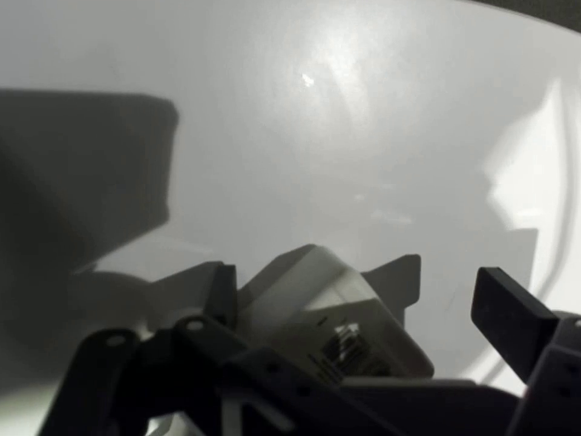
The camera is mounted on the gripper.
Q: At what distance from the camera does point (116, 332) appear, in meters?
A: 0.107 meters.
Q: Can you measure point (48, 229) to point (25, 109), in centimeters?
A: 3.9 centimeters.
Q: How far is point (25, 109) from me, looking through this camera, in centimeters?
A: 13.8 centimeters.
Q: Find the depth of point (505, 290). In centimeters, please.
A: 14.2 centimeters.
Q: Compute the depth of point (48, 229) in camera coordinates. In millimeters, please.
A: 147 millimeters.
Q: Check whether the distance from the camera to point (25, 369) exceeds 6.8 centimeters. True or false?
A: True.
